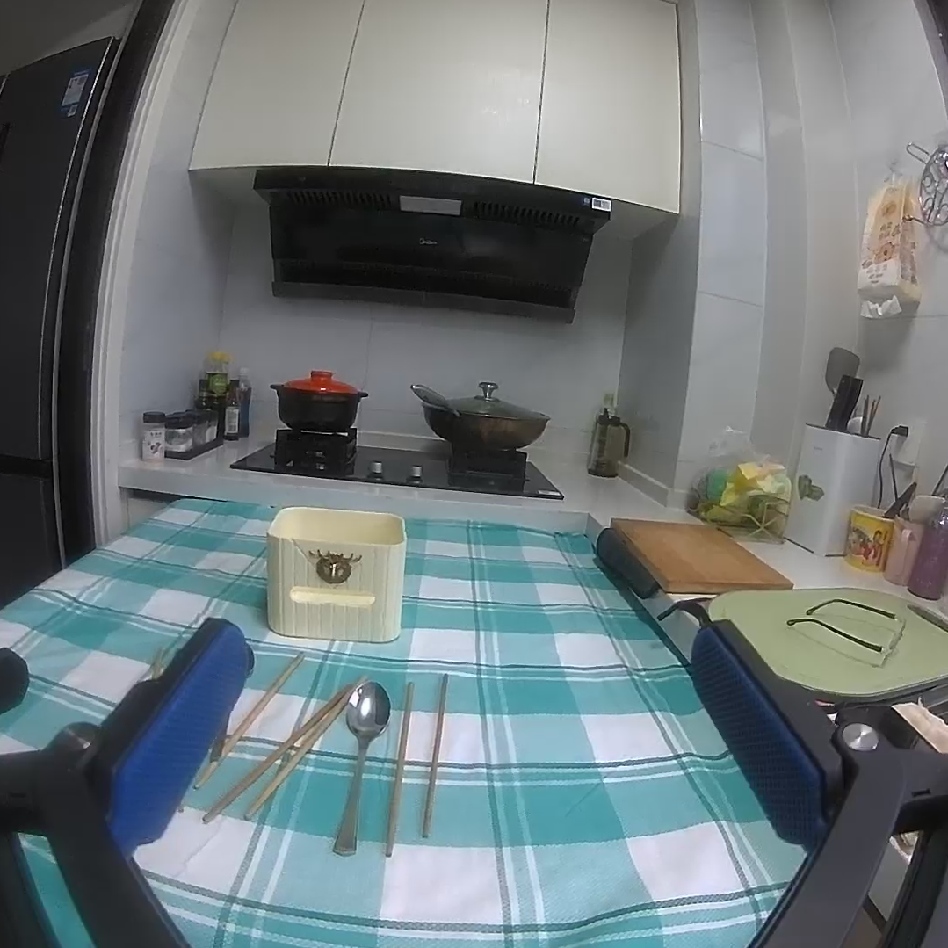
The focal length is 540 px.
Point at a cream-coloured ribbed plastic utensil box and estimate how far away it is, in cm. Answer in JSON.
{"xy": [332, 565], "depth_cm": 56.5}
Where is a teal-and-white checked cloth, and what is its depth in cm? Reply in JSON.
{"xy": [600, 846], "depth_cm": 31.0}
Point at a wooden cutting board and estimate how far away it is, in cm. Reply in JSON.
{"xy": [688, 557], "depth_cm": 76.5}
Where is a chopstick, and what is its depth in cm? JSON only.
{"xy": [444, 676], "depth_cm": 54.1}
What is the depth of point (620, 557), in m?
0.84
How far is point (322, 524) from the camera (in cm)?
67.9
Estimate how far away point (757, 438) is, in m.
1.11
